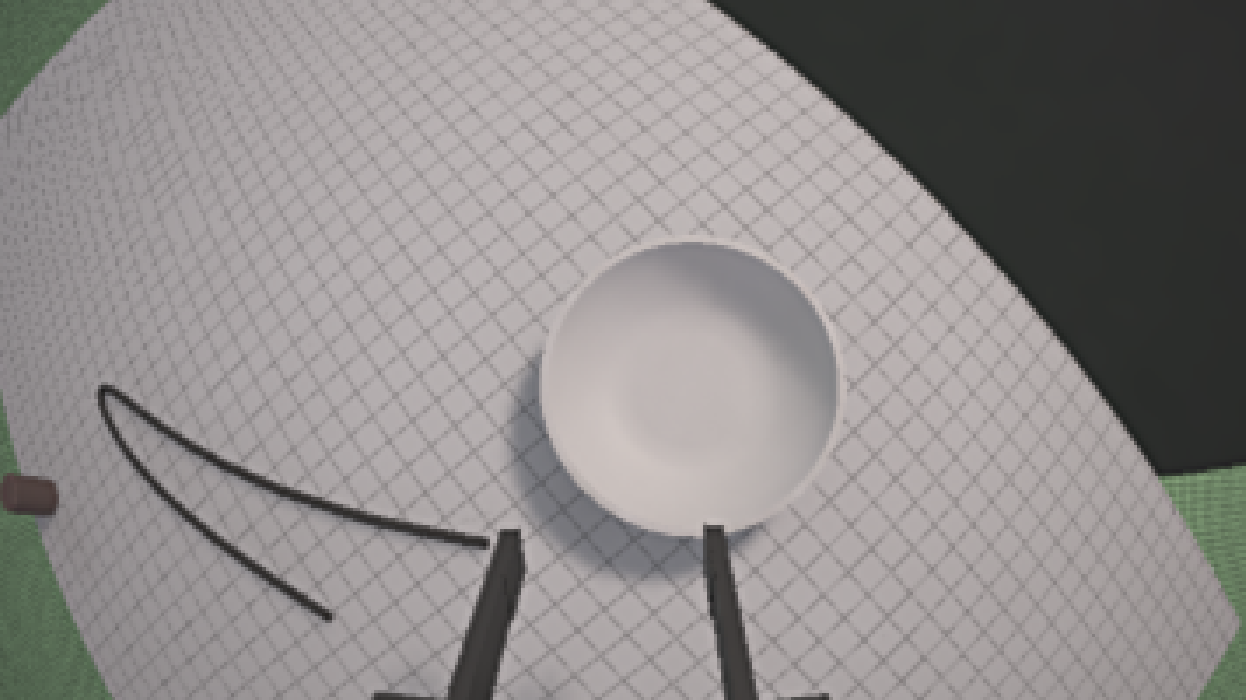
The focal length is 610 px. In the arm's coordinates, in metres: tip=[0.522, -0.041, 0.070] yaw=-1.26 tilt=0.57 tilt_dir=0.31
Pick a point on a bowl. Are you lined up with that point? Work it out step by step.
Bowl: at (694, 386)
Spot straight below the gripper: (626, 531)
Offset right in the picture ≈ 0.029 m
Offset up in the picture ≈ 0.059 m
Picture right, in the arm's axes = (cos(yaw), sin(yaw)) = (cos(-1.26), sin(-1.26)) = (0.306, -0.952)
Picture up, in the arm's axes = (-sin(yaw), cos(yaw)) = (0.952, 0.306)
Move = offset right · picture right + offset up · picture up = 0.029 · (0.306, -0.952) + 0.059 · (0.952, 0.306) = (0.065, -0.010) m
New position = tip + move = (0.522, -0.041) + (0.065, -0.010) = (0.587, -0.051) m
Length of the move = √(0.065² + (-0.010)²) = 0.066 m
Lined up (within 0.02 m)? 0.066 ≥ 0.02, so no
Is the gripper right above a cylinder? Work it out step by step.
Cylinder: at (29, 495)
Spot straight below the gripper: (626, 531)
Offset right in the picture ≈ -0.345 m
Offset up in the picture ≈ -0.008 m, after correcting for the viewing angle (in raw pixels, the point is above the landing spot)
Picture right, in the arm's axes = (cos(yaw), sin(yaw)) = (cos(-1.26), sin(-1.26)) = (0.306, -0.952)
Picture up, in the arm's axes = (-sin(yaw), cos(yaw)) = (0.952, 0.306)
Move = offset right · picture right + offset up · picture up = -0.345 · (0.306, -0.952) + (-0.008) · (0.952, 0.306) = (-0.113, 0.326) m
New position = tip + move = (0.522, -0.041) + (-0.113, 0.326) = (0.409, 0.285) m
Length of the move = √((-0.113)² + 0.326²) = 0.345 m
Lined up (within 0.02 m)? 0.345 ≥ 0.02, so no
